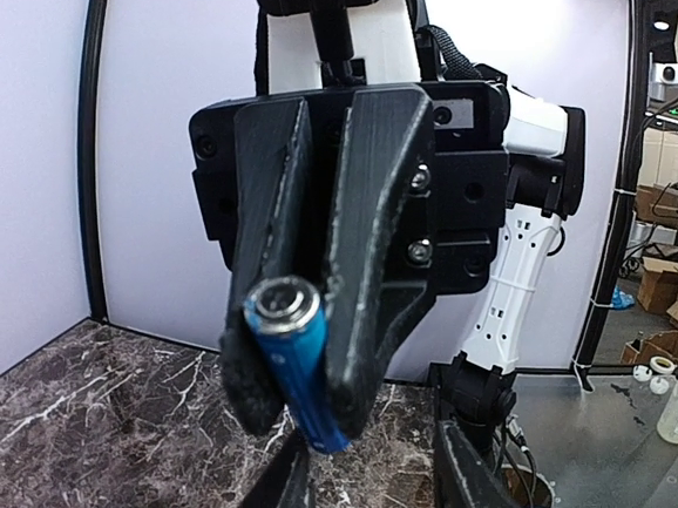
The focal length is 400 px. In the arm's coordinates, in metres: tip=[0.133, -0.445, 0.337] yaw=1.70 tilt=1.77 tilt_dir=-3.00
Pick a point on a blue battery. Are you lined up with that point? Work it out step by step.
Blue battery: at (285, 317)
Where the gripper would land if lowered vertically: (375, 441)
Offset right in the picture ≈ -0.015 m
Offset up in the picture ≈ -0.033 m (measured parallel to the ground, though from here the point appears above the landing spot)
Picture right, in the arm's axes = (cos(yaw), sin(yaw)) = (cos(1.70), sin(1.70)) = (-0.129, 0.992)
Picture up, in the arm's axes = (-sin(yaw), cos(yaw)) = (-0.992, -0.129)
Move = offset right × picture right + offset up × picture up = -0.015 × (-0.129, 0.992) + (-0.033) × (-0.992, -0.129) = (0.035, -0.011) m
Goal = tip + move = (0.133, -0.445) + (0.035, -0.011) = (0.168, -0.456) m
Distance to move = √(0.035² + (-0.011)²) = 0.037 m
Lined up (within 0.02 m)? 0.037 ≥ 0.02, so no
